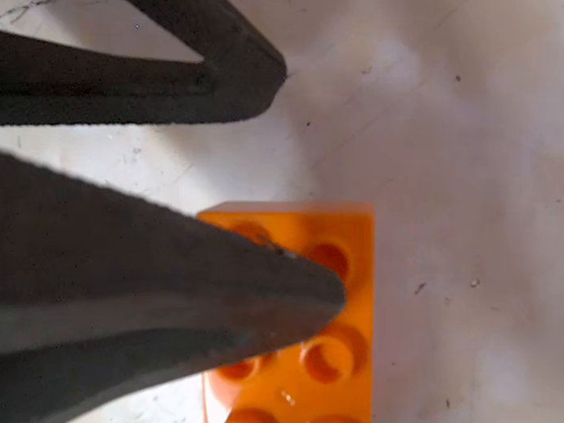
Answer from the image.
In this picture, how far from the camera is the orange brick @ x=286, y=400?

0.093 metres.

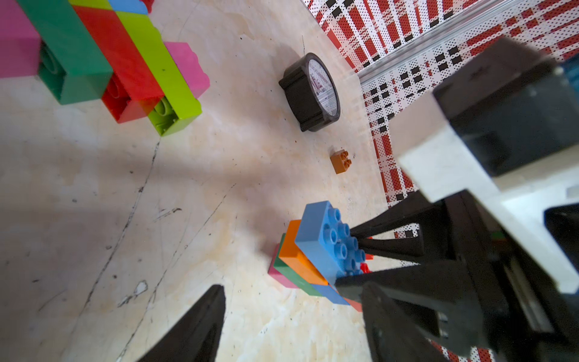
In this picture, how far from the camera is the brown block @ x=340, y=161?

0.362 metres.

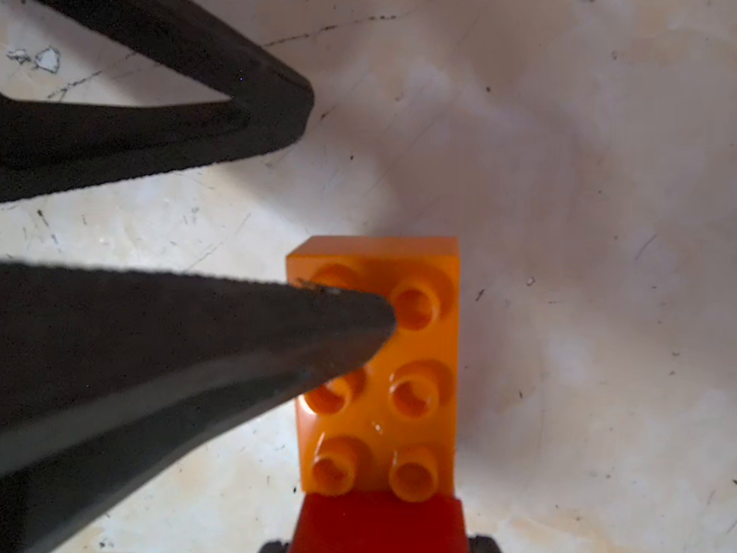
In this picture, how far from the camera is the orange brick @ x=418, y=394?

0.096 metres.

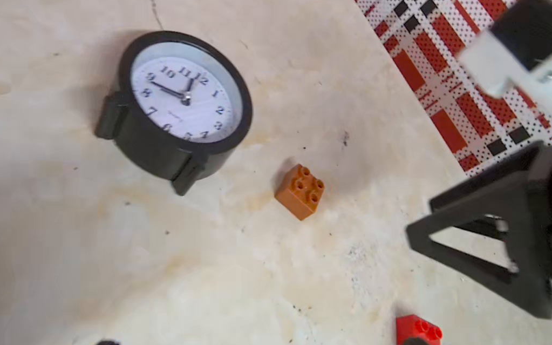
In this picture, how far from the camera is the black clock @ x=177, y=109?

0.267 metres.

